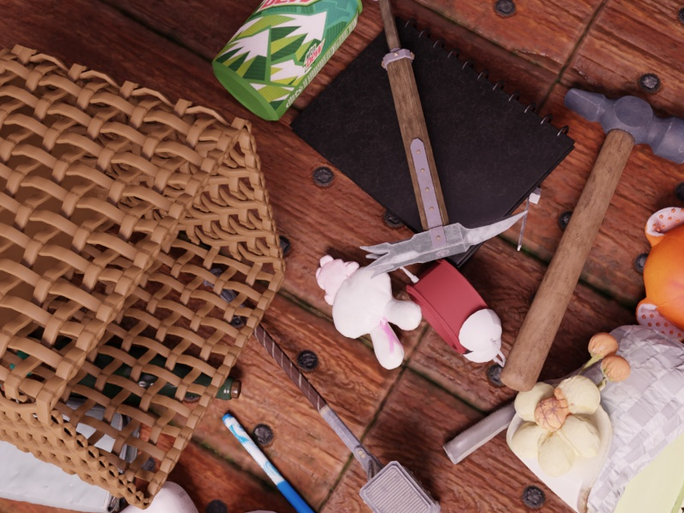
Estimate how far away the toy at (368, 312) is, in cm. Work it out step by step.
Endpoints: (321, 257), (412, 330)
Physical size ≈ 11.1 cm
Apparent size = √((412 − 321)² + (330 − 257)²) = 117 px
Focal length ≈ 780 px
Distance from the camera = focal length × physical size ÷ apparent size = 780 × 11.1 ÷ 117 = 74.0 cm
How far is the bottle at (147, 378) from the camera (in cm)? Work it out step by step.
Endpoints: (97, 354), (233, 399)
Physical size ≈ 13.5 cm
Apparent size = √((233 − 97)² + (399 − 354)²) = 143 px
Distance from the camera = focal length × physical size ÷ apparent size = 780 × 13.5 ÷ 143 = 73.6 cm
